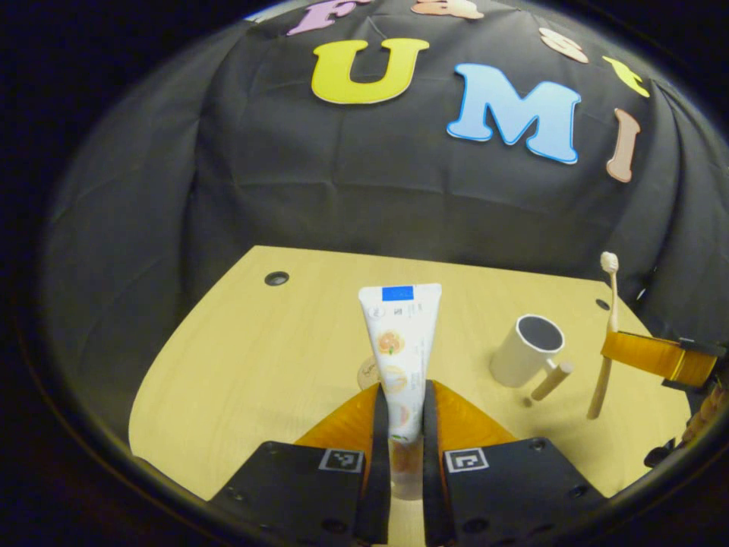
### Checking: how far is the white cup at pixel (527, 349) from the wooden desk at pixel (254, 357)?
41.3 centimeters.

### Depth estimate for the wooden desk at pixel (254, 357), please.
35.2 centimeters.

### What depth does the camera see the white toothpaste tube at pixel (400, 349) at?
10.6 centimeters.

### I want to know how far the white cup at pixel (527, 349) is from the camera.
25.4 centimeters.

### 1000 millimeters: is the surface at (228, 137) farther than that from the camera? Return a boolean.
False

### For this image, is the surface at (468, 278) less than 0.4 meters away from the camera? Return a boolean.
False

